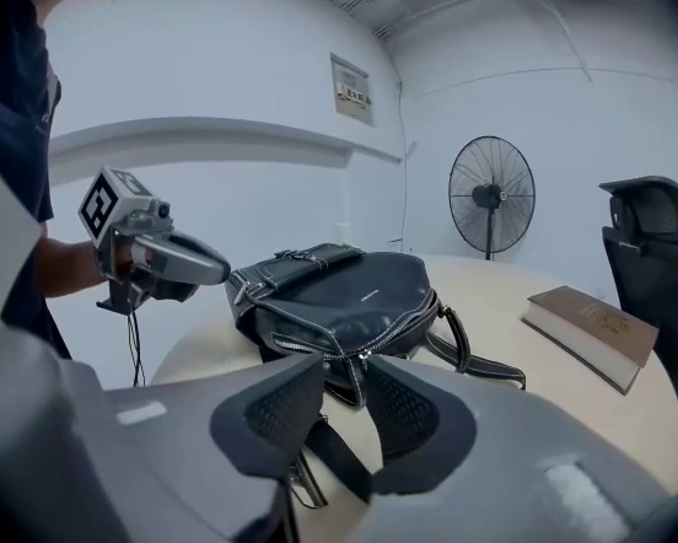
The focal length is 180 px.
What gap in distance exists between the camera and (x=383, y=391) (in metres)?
0.084

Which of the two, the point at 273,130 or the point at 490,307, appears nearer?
the point at 490,307

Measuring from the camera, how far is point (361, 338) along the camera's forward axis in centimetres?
15.5

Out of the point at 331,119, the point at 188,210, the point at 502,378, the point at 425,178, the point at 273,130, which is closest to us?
the point at 502,378

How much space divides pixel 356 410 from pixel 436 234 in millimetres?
1619

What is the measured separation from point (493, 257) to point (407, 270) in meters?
1.382

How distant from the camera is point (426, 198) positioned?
145.2 cm

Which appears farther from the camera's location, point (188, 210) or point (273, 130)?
point (273, 130)

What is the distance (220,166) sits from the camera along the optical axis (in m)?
0.775

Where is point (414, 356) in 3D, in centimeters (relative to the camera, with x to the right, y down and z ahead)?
(10.4, 12.0, 23.4)

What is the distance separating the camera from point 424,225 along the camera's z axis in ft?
4.984

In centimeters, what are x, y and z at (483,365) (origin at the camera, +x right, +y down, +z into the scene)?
(17.5, 11.7, 17.7)

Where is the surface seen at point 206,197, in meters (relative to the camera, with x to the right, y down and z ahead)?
(-0.654, -0.360, 0.768)

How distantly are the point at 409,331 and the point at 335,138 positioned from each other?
125.0 centimetres

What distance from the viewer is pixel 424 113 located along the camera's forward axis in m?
1.249

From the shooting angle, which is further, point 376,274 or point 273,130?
point 273,130

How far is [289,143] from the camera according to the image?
3.199ft

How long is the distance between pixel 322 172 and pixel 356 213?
39.3 cm

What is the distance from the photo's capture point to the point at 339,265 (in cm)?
32.8

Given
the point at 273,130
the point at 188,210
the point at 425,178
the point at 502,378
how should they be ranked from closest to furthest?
the point at 502,378
the point at 188,210
the point at 273,130
the point at 425,178

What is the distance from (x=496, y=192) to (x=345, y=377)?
4.628ft

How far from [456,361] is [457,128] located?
1.783 meters

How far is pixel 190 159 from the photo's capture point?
0.673 meters
